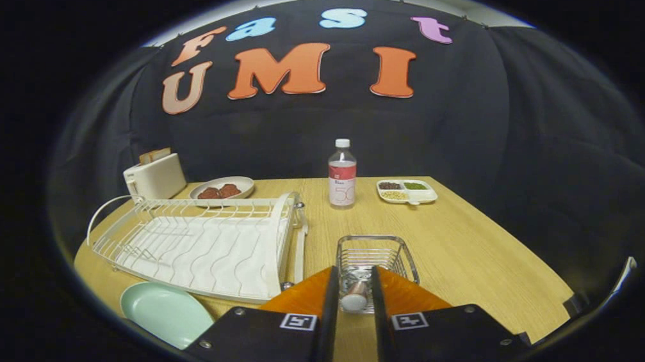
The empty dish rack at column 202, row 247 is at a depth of 350 millimetres.
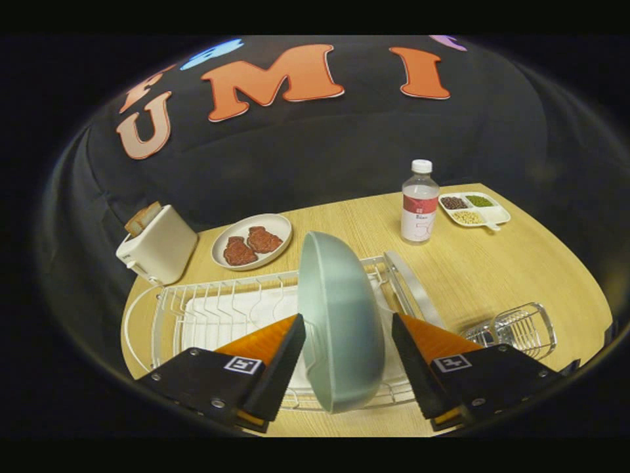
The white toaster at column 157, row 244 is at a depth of 394 millimetres.
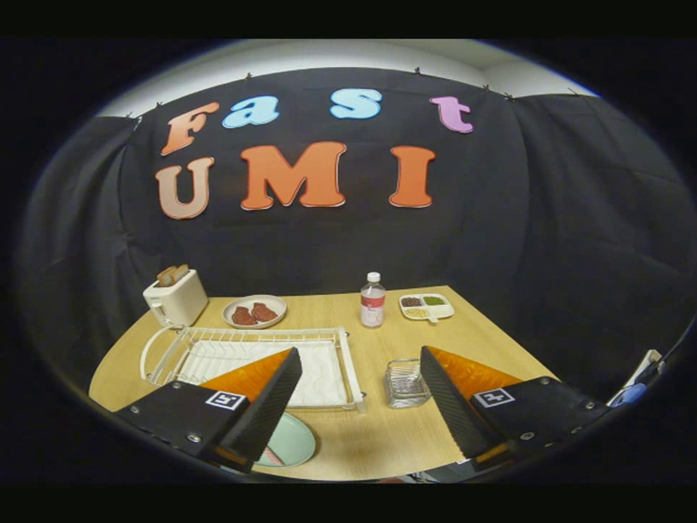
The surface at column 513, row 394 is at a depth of 61 millimetres.
